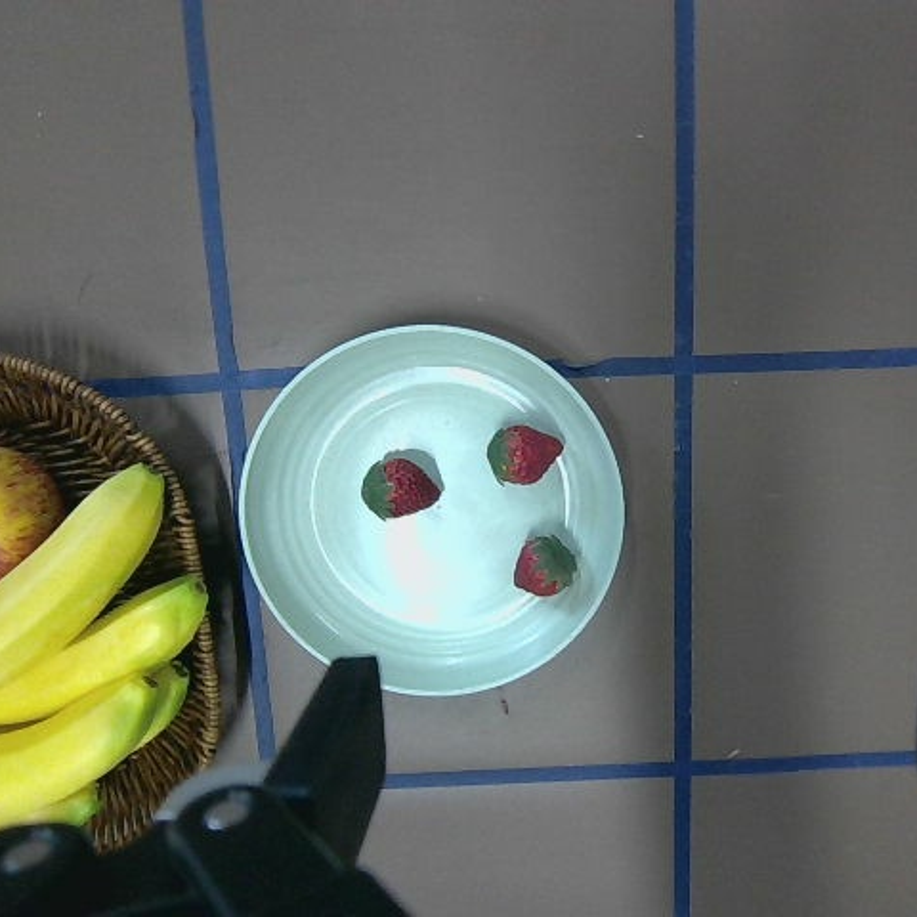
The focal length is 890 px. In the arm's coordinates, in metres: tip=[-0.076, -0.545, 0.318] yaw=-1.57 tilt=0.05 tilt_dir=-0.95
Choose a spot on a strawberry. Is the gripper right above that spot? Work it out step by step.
Strawberry: pixel (524, 453)
Going straight down, the gripper lands at: (595, 429)
Gap right in the picture ≈ -0.036 m
Gap up in the picture ≈ -0.011 m
Picture right, in the arm's axes = (cos(yaw), sin(yaw)) = (cos(-1.57), sin(-1.57)) = (0.001, -1.000)
Picture up, in the arm's axes = (-sin(yaw), cos(yaw)) = (1.000, 0.001)
Move = gap right · picture right + gap up · picture up = -0.036 · (0.001, -1.000) + (-0.011) · (1.000, 0.001) = (-0.011, 0.036) m
Goal = tip + move = (-0.076, -0.545) + (-0.011, 0.036) = (-0.087, -0.509) m
Length of the move = √((-0.011)² + 0.036²) = 0.038 m
Lined up (within 0.02 m)? 0.038 ≥ 0.02, so no
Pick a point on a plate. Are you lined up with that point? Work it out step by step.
Plate: pixel (413, 591)
Going straight down, the gripper lands at: (595, 429)
Gap right in the picture ≈ -0.099 m
Gap up in the picture ≈ -0.090 m
Picture right, in the arm's axes = (cos(yaw), sin(yaw)) = (cos(-1.57), sin(-1.57)) = (0.001, -1.000)
Picture up, in the arm's axes = (-sin(yaw), cos(yaw)) = (1.000, 0.001)
Move = gap right · picture right + gap up · picture up = -0.099 · (0.001, -1.000) + (-0.090) · (1.000, 0.001) = (-0.090, 0.099) m
Goal = tip + move = (-0.076, -0.545) + (-0.090, 0.099) = (-0.166, -0.446) m
Length of the move = √((-0.090)² + 0.099²) = 0.134 m
Lined up (within 0.02 m)? 0.134 ≥ 0.02, so no
